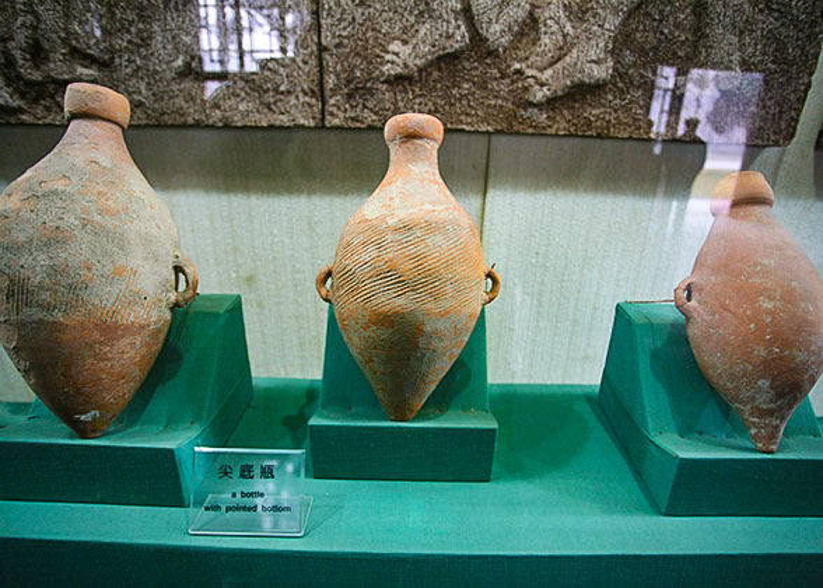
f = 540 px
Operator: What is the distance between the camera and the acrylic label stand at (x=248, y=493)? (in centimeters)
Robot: 55 cm
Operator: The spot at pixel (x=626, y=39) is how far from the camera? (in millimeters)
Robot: 688 mm
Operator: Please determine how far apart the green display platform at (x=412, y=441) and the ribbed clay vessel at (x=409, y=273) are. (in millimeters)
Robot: 204 mm
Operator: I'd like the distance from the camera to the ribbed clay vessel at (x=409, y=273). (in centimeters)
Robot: 53 cm
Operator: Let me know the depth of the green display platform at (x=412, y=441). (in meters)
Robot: 0.61 m
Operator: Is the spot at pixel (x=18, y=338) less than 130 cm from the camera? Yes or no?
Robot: yes
